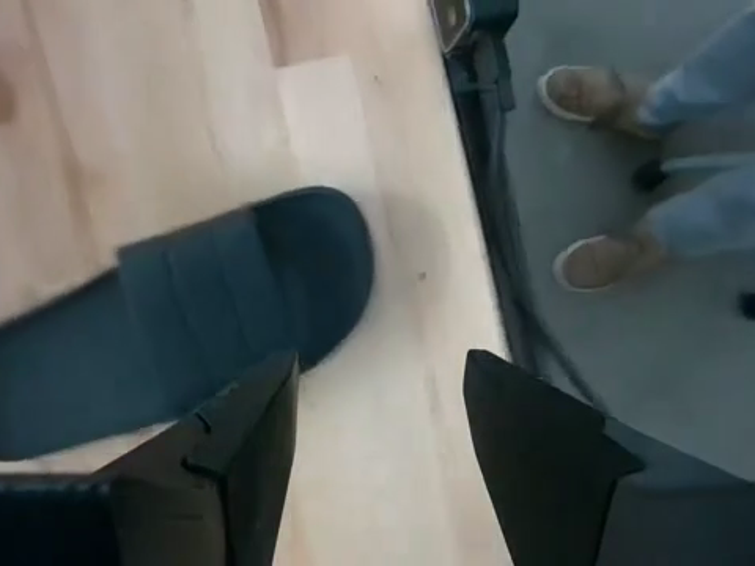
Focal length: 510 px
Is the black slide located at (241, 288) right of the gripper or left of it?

left

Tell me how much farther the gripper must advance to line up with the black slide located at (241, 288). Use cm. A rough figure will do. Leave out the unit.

13

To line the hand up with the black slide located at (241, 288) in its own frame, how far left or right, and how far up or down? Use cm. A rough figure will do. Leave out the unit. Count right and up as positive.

[-6, -3]

